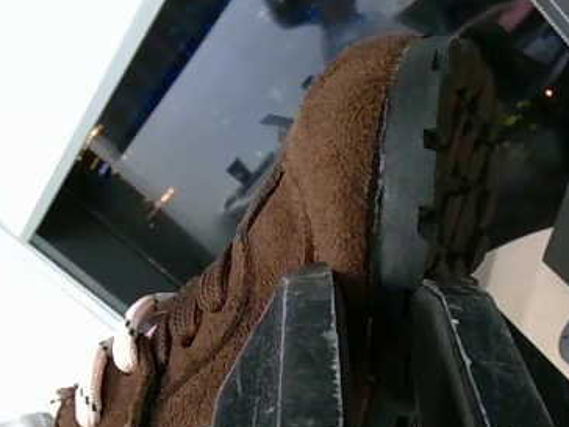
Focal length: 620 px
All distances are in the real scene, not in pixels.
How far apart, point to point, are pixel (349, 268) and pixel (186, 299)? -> 4.9 cm
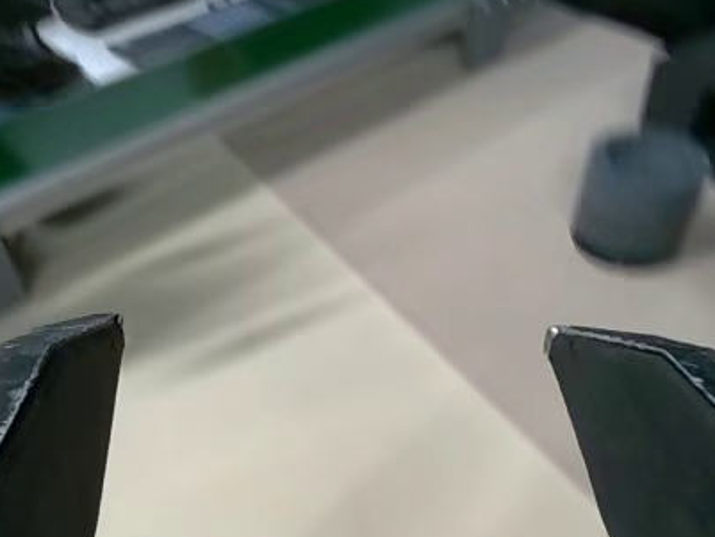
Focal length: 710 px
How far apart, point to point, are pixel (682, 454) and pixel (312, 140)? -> 50.4 cm
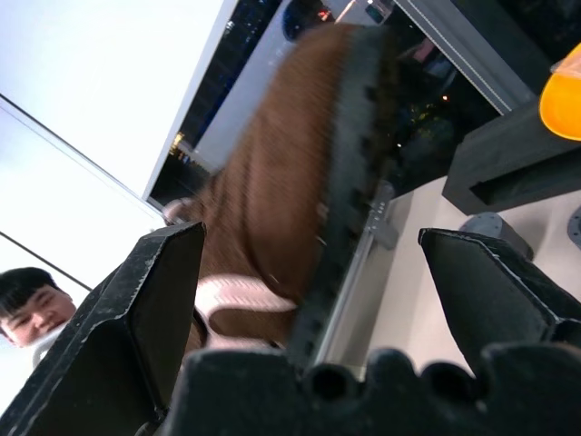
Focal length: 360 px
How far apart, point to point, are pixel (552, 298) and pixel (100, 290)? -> 7.9 cm
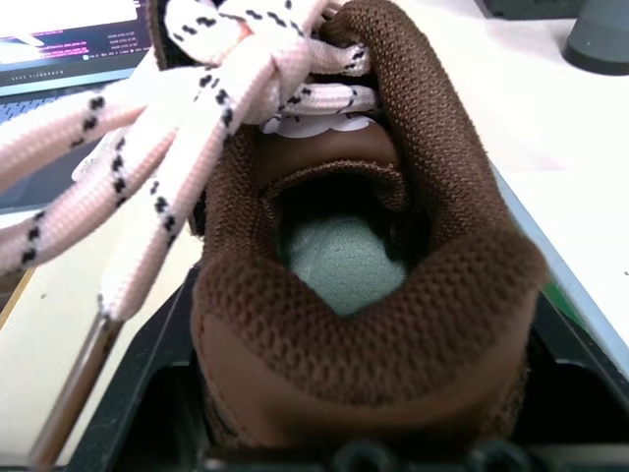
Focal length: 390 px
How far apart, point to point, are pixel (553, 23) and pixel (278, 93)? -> 42.2 cm
